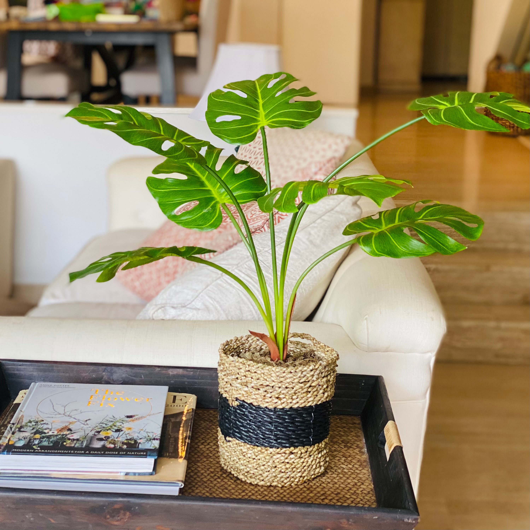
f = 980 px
[request] how far away is the green plant stem @ 272,246 from the camera in this shot
Report lengths in m.
[reply] approximately 1.35 meters
[request] I'm wondering whether the woven seagrass basket @ 275,409 is less wide than 0.2 meters. Return a boolean.
[reply] true
[request] Which object, the white linen pillow @ 234,299 or the faux monstera leaf @ 336,186, has the longer longest side?
[reply] the white linen pillow
[request] Between the white linen pillow @ 234,299 and the woven seagrass basket @ 275,409, which is at greater depth?
[reply] the white linen pillow
[request] who is bigger, the green plant stem @ 272,246 or the pink patterned pillow @ 283,167?
[reply] the pink patterned pillow
[request] How far does the pink patterned pillow @ 283,167 lie from the point of view of this shot, in m?
[reply] approximately 2.13 meters
